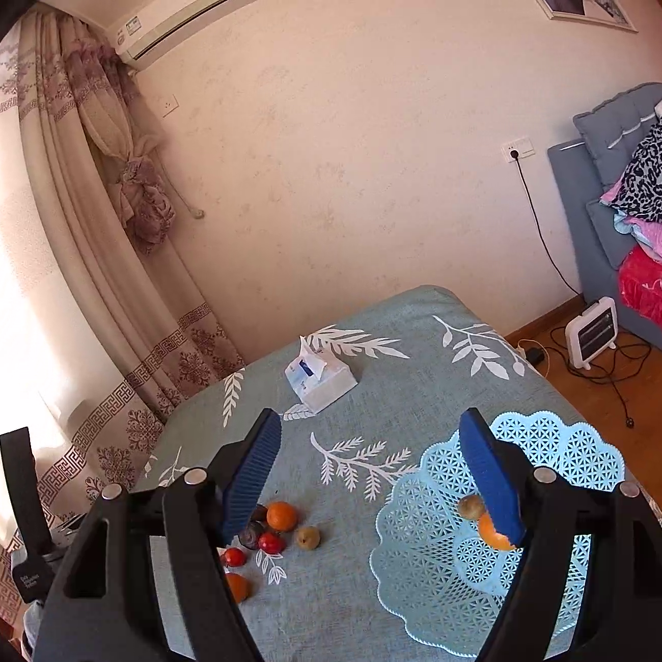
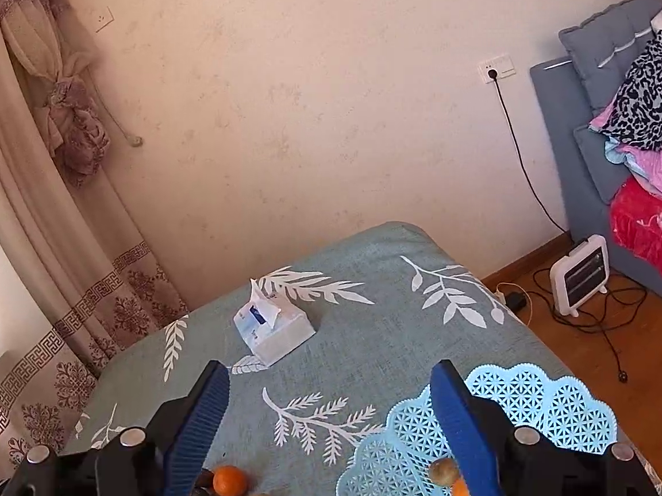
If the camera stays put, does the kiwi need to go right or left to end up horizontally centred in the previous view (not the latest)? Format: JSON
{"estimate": "left"}
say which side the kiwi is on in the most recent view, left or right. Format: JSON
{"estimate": "right"}
